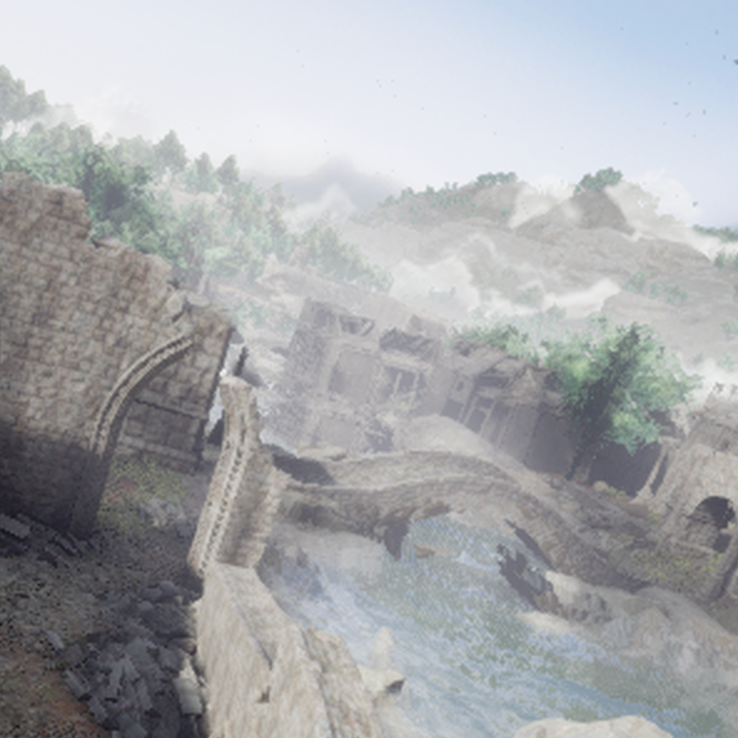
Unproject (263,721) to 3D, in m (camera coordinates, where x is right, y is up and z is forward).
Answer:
(-1.38, -4.62, 9.74)

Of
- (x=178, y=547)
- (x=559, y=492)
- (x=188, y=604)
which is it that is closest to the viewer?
(x=188, y=604)

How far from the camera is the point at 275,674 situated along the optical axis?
32.7 feet

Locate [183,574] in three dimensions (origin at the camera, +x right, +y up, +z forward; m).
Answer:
(-4.81, -5.39, 19.85)

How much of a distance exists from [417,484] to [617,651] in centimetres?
1090

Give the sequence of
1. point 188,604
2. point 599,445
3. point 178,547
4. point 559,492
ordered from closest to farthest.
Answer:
point 188,604 < point 178,547 < point 559,492 < point 599,445

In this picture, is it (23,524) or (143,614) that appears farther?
(23,524)

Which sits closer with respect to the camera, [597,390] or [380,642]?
[380,642]

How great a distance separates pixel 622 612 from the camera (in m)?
36.0

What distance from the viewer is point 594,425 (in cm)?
6338

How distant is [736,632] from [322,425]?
40944 mm

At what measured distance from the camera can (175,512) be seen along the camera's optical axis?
79.1ft

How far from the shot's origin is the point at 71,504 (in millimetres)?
18361

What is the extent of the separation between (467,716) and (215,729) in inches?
494

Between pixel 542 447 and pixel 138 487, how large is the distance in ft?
163

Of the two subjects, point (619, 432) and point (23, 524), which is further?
point (619, 432)

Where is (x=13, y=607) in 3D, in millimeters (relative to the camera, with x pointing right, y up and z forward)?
(-6720, -4538, 14306)

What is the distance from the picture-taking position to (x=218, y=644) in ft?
44.3

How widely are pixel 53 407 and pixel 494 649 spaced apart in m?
19.2

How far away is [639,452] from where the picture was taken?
72060 mm

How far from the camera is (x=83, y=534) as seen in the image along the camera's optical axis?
1866 cm

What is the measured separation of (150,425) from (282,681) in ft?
68.0

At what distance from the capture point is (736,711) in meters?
28.5
